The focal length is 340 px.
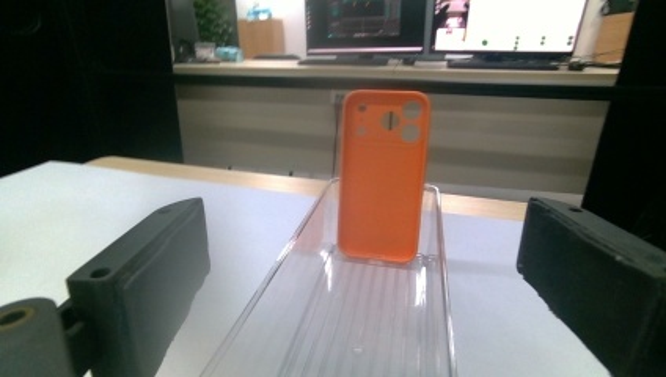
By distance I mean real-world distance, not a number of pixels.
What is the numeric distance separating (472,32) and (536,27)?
261mm

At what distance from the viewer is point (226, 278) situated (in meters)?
0.302

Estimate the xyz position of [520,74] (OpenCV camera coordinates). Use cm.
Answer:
(65.7, -39.6, 118.3)

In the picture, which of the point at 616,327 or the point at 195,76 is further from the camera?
the point at 195,76

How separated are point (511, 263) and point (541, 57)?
1553 mm

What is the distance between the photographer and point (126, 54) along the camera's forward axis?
50.45 inches

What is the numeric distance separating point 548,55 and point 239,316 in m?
1.746

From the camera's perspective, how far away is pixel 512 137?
1.400m

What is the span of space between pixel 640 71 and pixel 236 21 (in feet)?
7.056

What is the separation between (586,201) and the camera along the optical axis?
1133 millimetres

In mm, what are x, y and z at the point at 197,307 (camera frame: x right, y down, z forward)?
(-108, 95, 271)

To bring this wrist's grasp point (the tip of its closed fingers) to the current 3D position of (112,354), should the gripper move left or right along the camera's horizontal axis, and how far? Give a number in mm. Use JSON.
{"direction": "left", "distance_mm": 48}

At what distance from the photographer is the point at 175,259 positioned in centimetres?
7.5

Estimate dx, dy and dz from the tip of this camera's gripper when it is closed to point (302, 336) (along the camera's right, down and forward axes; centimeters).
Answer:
(-3.0, 10.0, 13.1)

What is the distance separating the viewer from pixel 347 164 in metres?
0.314

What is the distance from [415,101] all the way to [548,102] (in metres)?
1.302

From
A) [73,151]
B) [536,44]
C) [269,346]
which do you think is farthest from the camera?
[536,44]

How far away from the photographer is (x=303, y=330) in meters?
0.249

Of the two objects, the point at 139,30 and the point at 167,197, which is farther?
the point at 139,30

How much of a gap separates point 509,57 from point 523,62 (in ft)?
0.210

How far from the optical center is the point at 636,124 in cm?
96.9

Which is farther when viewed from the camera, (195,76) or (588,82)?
(195,76)

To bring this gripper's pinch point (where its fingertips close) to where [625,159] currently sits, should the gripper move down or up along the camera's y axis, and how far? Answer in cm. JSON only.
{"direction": "up", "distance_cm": 9.3}

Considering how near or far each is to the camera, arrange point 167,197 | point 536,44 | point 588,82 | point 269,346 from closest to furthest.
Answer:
point 269,346 < point 167,197 < point 588,82 < point 536,44

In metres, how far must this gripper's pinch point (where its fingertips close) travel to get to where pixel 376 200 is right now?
0.202

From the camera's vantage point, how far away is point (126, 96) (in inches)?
52.83

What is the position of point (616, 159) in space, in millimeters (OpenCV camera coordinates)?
(867, -87, 1033)
